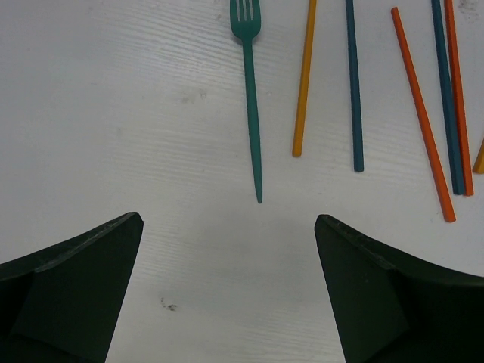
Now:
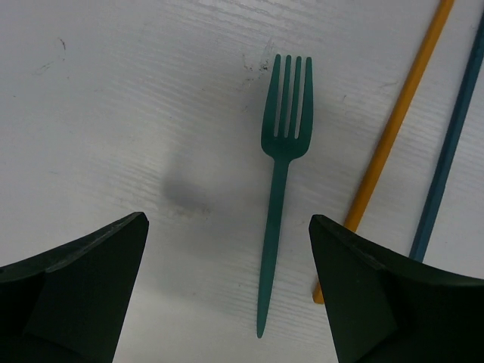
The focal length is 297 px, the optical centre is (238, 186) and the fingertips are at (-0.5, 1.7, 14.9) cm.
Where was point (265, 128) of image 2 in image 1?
[232, 18]
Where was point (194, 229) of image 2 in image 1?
[197, 111]
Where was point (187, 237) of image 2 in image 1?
[192, 119]
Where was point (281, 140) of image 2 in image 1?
[243, 23]
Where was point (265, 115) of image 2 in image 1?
[230, 10]
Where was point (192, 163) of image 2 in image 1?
[189, 59]
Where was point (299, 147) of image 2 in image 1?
[255, 27]
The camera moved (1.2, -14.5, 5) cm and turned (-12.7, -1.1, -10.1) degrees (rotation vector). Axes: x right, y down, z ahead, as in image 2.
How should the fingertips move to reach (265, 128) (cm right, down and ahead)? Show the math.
Match in image 1: (232, 18)
Lens distortion: small
With the camera's turn undone = (232, 18) rotated by (12.7, 1.1, 10.1) degrees = (278, -81)
Parallax in y = -81 − 128 = -209 px
Pixels from centre = -81 − 186 = -267 px
Depth = (focal length × move down − pixels from centre × move ahead) / parallax = (297 × (-14.5) − (-267) × 5) / (-209) = (-4306.5 − (-1335)) / (-209) = -2971.5 / (-209) = 14.2 cm
Right of the camera = (x − centre x) × depth / focal length = (265 − 238) × 14.2 / 297 = 1.3 cm
Down from the camera = (y − centre y) × depth / focal length = (128 − 186) × 14.2 / 297 = -2.8 cm
From the fingertips = (right, down, depth) − fingertips = (1.3, -2.8, 14.2) − (-0.5, 1.7, 14.9) = (1.8, -4.5, -0.7) cm
Between the fingers? no
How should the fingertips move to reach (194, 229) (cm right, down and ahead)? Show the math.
Match in image 1: (197, 111)
Lens distortion: small
With the camera's turn undone = (197, 111) rotated by (12.7, 1.1, 10.1) degrees = (221, 30)
Parallax in y = 30 − 229 = -199 px
Pixels from centre = 30 − 186 = -156 px
Depth = (focal length × move down − pixels from centre × move ahead) / parallax = (297 × (-14.5) − (-156) × 5) / (-199) = (-4306.5 − (-780)) / (-199) = -3526.5 / (-199) = 17.7 cm
Right of the camera = (x − centre x) × depth / focal length = (194 − 238) × 17.7 / 297 = -2.6 cm
Down from the camera = (y − centre y) × depth / focal length = (229 − 186) × 17.7 / 297 = 2.6 cm
From the fingertips = (right, down, depth) − fingertips = (-2.6, 2.6, 17.7) − (-0.5, 1.7, 14.9) = (-2.1, 0.9, 2.8) cm
Between the fingers? no
